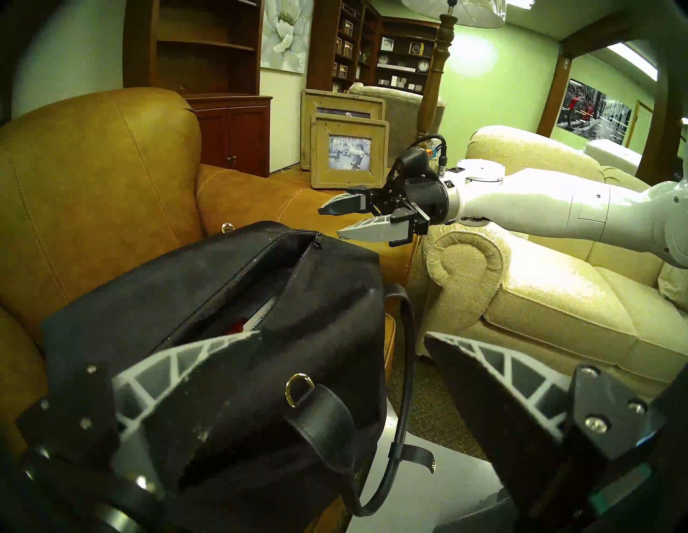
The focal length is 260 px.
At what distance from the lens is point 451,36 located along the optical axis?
0.754m

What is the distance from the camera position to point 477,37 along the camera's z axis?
2695 mm

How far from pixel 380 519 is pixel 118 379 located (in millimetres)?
821

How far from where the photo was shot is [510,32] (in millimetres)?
2505

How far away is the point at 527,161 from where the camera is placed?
107.5 cm

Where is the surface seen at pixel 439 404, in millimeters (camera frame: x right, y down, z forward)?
(353, 503, 897)

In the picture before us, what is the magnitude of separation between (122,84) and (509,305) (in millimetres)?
2097

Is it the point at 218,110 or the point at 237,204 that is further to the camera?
the point at 218,110

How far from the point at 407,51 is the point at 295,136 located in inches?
88.20

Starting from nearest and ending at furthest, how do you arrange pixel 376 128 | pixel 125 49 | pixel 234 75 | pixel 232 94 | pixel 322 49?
pixel 376 128 → pixel 125 49 → pixel 232 94 → pixel 234 75 → pixel 322 49

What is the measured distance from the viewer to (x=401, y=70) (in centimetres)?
351.8

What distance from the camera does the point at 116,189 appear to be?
0.485 m

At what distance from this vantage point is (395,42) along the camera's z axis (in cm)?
335.1

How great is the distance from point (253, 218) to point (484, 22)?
39.14 inches

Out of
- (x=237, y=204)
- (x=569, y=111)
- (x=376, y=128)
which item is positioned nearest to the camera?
(x=237, y=204)

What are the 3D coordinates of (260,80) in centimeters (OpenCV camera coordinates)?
(-71.0, -160.7, 208.6)

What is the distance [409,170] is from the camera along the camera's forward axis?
339 mm

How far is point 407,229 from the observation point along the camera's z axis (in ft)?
1.021

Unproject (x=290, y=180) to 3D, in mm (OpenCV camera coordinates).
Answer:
(-197, -324, 984)

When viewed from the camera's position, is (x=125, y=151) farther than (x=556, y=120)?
No

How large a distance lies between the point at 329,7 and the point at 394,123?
172.6cm

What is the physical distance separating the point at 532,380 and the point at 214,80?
89.75 inches

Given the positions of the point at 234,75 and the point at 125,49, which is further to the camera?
the point at 234,75
